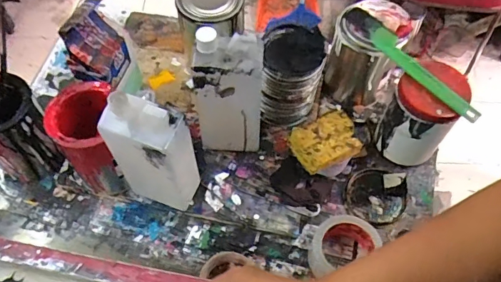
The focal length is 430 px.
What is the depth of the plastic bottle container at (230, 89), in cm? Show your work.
Edge pixels: (213, 28), (209, 149)
Physical size ≈ 17.6 cm
Size in the image = √((213 − 209)² + (149 − 28)²) = 121 px
Distance = focal length × physical size / size in the image = 430 × 17.6 / 121 = 62.5 cm
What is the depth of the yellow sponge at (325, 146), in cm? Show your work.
Edge pixels: (292, 154), (353, 124)
Physical size ≈ 10.2 cm
Size in the image = √((353 − 292)² + (154 − 124)²) = 68 px
Distance = focal length × physical size / size in the image = 430 × 10.2 / 68 = 64.5 cm
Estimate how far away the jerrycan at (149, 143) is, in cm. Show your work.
Edge pixels: (97, 129), (198, 169)
Physical size ≈ 15.0 cm
Size in the image = √((198 − 97)² + (169 − 129)²) = 109 px
Distance = focal length × physical size / size in the image = 430 × 15.0 / 109 = 59.2 cm
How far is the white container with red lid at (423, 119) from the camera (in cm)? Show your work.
Edge pixels: (451, 66), (390, 161)
Physical size ≈ 17.5 cm
Size in the image = √((451 − 390)² + (161 − 66)²) = 113 px
Distance = focal length × physical size / size in the image = 430 × 17.5 / 113 = 66.6 cm
